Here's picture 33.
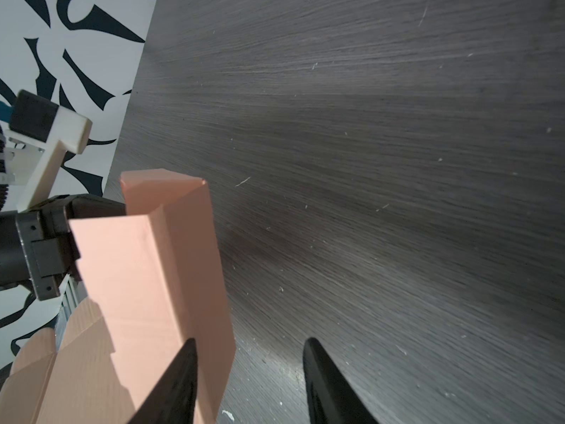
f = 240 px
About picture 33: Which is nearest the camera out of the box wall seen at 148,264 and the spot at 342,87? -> The box wall seen at 148,264.
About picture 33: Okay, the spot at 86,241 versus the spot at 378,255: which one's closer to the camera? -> The spot at 86,241.
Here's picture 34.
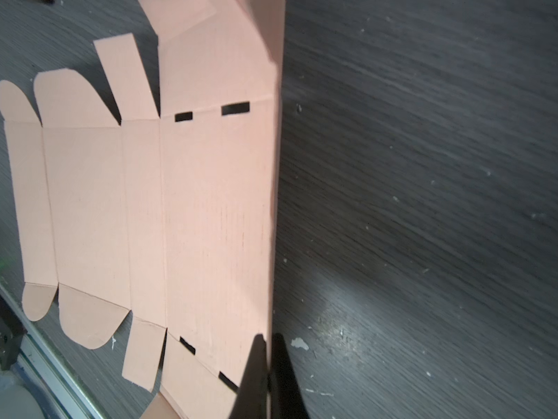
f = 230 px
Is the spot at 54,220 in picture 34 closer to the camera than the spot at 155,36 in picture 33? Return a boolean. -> True
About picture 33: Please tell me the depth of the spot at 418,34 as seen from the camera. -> 0.182 m.
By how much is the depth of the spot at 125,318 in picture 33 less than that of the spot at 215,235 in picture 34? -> 0.036 m.
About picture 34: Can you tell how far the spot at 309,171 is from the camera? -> 0.135 m.
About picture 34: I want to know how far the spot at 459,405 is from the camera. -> 0.122 m.
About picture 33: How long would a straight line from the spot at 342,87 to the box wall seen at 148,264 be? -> 0.197 m.
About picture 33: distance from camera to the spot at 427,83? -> 0.174 m.
